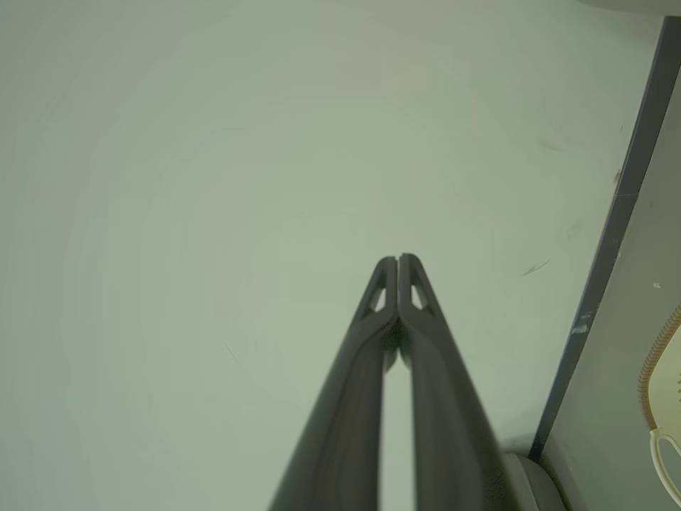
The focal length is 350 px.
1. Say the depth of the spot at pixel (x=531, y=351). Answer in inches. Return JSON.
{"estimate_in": 30.6}
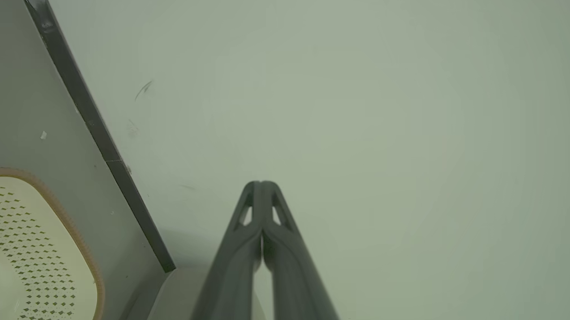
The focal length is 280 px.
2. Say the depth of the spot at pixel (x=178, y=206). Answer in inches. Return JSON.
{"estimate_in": 26.9}
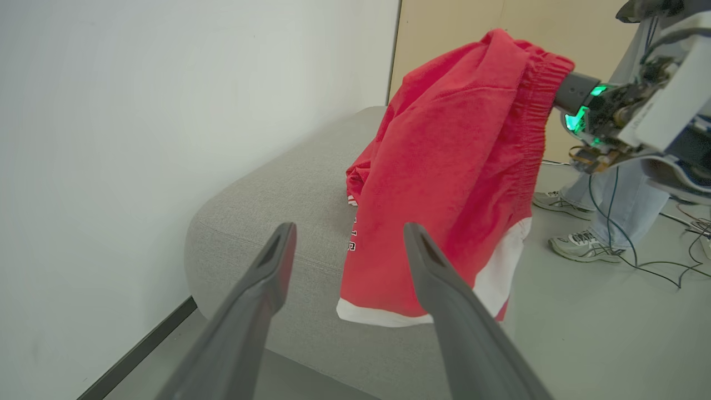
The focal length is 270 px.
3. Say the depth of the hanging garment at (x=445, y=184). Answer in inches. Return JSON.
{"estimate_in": 7.5}
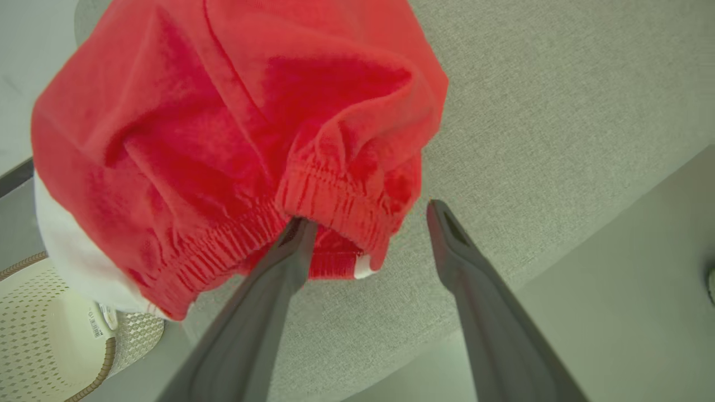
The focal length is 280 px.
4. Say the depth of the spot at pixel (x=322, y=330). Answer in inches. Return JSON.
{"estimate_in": 5.9}
